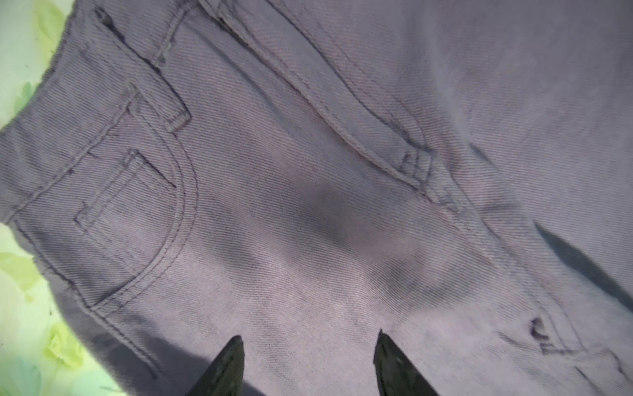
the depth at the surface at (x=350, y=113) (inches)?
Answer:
It's 5 inches away.
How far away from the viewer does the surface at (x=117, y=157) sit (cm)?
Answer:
Its depth is about 12 centimeters.
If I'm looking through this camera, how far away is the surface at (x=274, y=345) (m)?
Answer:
Maybe 0.14 meters.
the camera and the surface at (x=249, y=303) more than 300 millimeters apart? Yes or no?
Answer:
no
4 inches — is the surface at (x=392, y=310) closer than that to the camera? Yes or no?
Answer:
no
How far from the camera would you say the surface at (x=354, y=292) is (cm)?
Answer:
It's roughly 14 centimeters from the lens.
